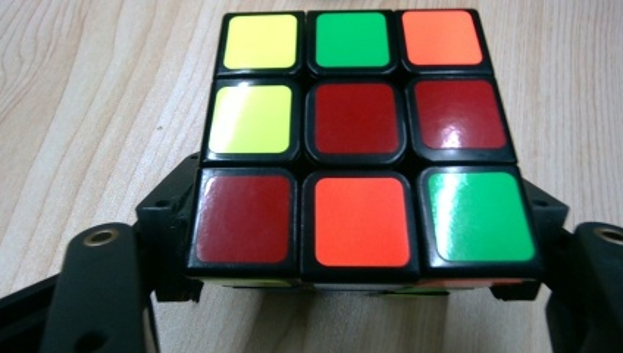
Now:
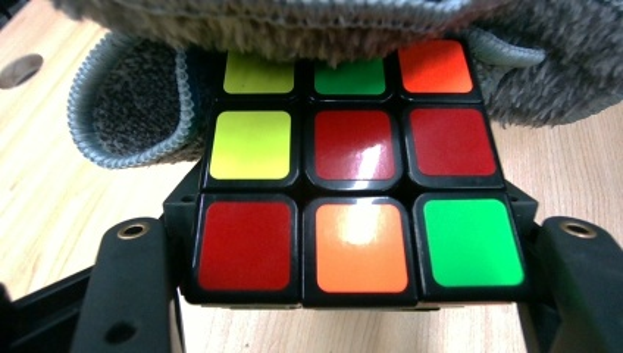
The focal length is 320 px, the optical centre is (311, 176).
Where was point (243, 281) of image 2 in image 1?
moved
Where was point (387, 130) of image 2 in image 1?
moved
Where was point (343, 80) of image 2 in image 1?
moved
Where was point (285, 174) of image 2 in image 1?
moved
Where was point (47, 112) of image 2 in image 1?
out of view
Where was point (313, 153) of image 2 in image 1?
moved
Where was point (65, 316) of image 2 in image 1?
on the gripper
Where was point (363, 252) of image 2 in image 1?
moved
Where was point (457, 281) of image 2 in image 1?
moved
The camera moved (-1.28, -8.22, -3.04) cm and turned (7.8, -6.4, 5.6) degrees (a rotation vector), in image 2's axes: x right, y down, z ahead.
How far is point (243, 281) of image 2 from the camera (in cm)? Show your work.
Match in image 1: it moved, so can't triangulate
Depth: about 6.7 cm
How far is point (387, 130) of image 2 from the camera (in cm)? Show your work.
Match in image 1: it moved, so can't triangulate
Depth: about 8.0 cm
